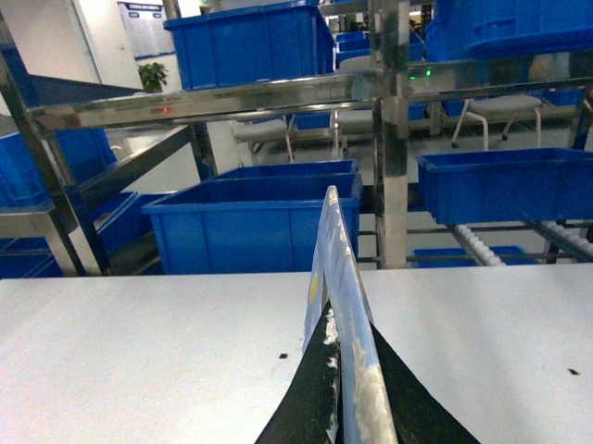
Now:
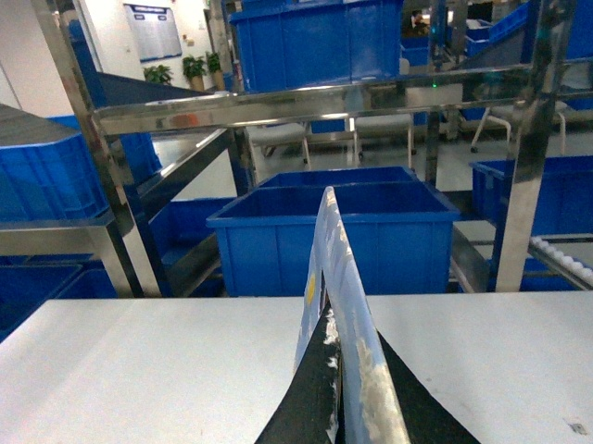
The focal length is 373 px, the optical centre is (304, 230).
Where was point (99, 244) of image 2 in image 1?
[43, 229]
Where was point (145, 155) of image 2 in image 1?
[99, 150]
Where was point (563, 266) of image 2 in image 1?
[473, 250]
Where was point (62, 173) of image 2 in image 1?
[10, 165]
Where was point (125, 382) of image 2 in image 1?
[51, 344]
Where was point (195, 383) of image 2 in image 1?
[109, 344]
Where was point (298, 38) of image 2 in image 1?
[225, 42]
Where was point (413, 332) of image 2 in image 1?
[303, 303]
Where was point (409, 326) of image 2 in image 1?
[300, 297]
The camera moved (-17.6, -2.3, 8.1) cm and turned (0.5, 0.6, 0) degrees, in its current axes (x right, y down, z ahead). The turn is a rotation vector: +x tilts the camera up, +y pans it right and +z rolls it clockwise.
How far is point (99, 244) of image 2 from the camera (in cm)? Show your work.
Same point in image 1: (43, 229)
Lens distortion: small
With the camera's turn undone = (43, 229) rotated by (-0.5, -0.6, 0) degrees = (37, 232)
Disparity in x = 37 - 99 = -62 px
Pixels from centre = 37 - 304 = -267 px
Depth = (focal length * move right - pixels from centre * move ahead) / disparity = (373 * (-17.6) - (-267) * 8.1) / (-62) = (-6564.8 - (-2162.7)) / (-62) = -4402.1 / (-62) = 71.0 cm
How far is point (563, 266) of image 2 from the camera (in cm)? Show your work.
Same point in image 1: (473, 250)
Lens distortion: small
With the camera's turn undone = (473, 250) rotated by (-0.5, -0.6, 0) degrees = (468, 253)
Disparity in x = 468 - 563 = -95 px
Pixels from centre = 468 - 304 = 164 px
Depth = (focal length * move right - pixels from centre * move ahead) / disparity = (373 * (-17.6) - 164 * 8.1) / (-95) = (-6564.8 - 1328.4) / (-95) = -7893.2 / (-95) = 83.1 cm
